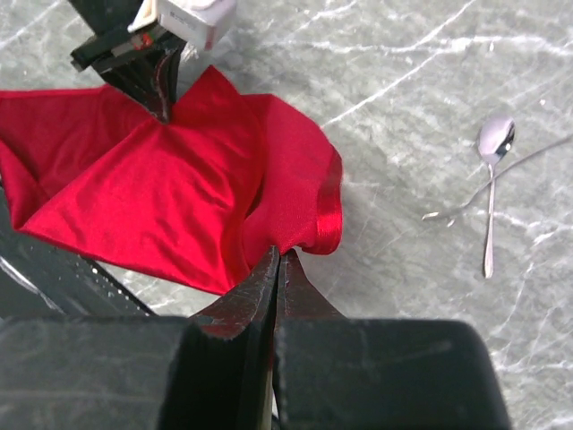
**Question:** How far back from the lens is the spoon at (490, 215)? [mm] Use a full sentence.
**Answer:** The picture puts the spoon at (490, 215) at a depth of 360 mm.

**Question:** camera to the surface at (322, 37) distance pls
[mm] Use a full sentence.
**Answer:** The depth of the surface at (322, 37) is 377 mm.

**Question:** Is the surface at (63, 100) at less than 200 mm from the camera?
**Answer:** nope

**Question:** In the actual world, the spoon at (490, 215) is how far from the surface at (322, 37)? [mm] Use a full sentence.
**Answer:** Measured in 3D, the distance from the spoon at (490, 215) to the surface at (322, 37) is 257 mm.

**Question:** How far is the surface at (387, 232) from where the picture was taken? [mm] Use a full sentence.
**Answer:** From where the picture was taken, the surface at (387, 232) is about 370 mm away.

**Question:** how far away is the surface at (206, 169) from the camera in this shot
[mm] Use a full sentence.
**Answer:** The surface at (206, 169) appears at a camera distance of 376 mm.

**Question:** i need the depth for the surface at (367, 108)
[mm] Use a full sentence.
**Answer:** The surface at (367, 108) appears at a camera distance of 372 mm.

